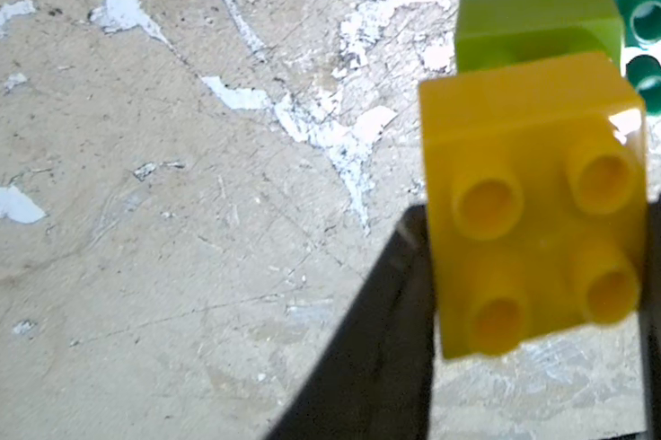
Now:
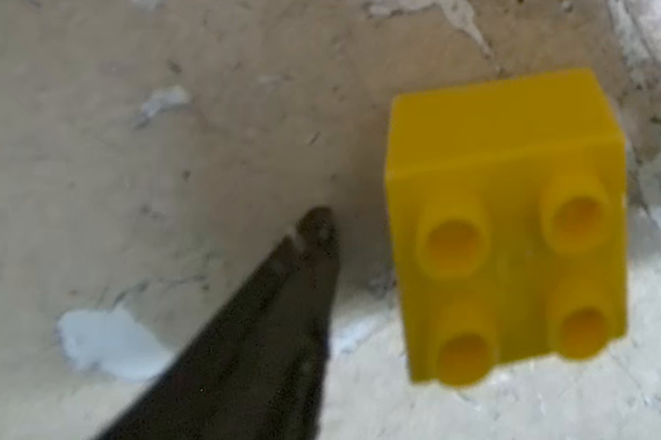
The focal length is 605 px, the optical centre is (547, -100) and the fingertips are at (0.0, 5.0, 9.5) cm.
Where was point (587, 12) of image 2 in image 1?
[221, 23]
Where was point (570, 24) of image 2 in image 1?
[213, 30]
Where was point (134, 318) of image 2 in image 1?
[20, 191]
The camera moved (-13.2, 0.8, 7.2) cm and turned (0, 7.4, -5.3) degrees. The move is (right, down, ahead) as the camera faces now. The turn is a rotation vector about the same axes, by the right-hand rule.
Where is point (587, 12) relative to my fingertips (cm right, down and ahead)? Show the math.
Match in image 1: (221, 23)
Lens distortion: small
With the camera's turn undone = (221, 23) rotated by (0, -7.4, 5.3) degrees = (101, -4)
Disparity in x = 101 - 587 = -486 px
Pixels from centre = 101 - 547 = -446 px
Depth = (focal length × move right - pixels from centre × move ahead) / disparity = (605 × (-13.2) - (-446) × 7.2) / (-486) = (-7986 - (-3211.2)) / (-486) = -4774.8 / (-486) = 9.8 cm
Right of the camera = (x - centre x) × depth / focal length = (587 - 547) × 9.8 / 605 = 0.6 cm
Down from the camera = (y - centre y) × depth / focal length = (12 - (-100)) × 9.8 / 605 = 1.8 cm
Offset = (right, down, depth) - fingertips = (0.6, 1.8, 9.8) - (0.0, 5.0, 9.5) = (0.6, -3.2, 0.3) cm
If I closed now, would that point be between the fingertips? no
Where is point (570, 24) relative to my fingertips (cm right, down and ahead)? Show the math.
Match in image 1: (213, 30)
Lens distortion: small
With the camera's turn undone = (213, 30) rotated by (0, -7.4, 5.3) degrees = (91, 3)
Disparity in x = 91 - 570 = -479 px
Pixels from centre = 91 - 547 = -456 px
Depth = (focal length × move right - pixels from centre × move ahead) / disparity = (605 × (-13.2) - (-456) × 7.2) / (-479) = (-7986 - (-3283.2)) / (-479) = -4702.8 / (-479) = 9.8 cm
Right of the camera = (x - centre x) × depth / focal length = (570 - 547) × 9.8 / 605 = 0.4 cm
Down from the camera = (y - centre y) × depth / focal length = (24 - (-100)) × 9.8 / 605 = 2.0 cm
Offset = (right, down, depth) - fingertips = (0.4, 2.0, 9.8) - (0.0, 5.0, 9.5) = (0.4, -3.0, 0.3) cm
If I closed now, would that point be between the fingertips? no
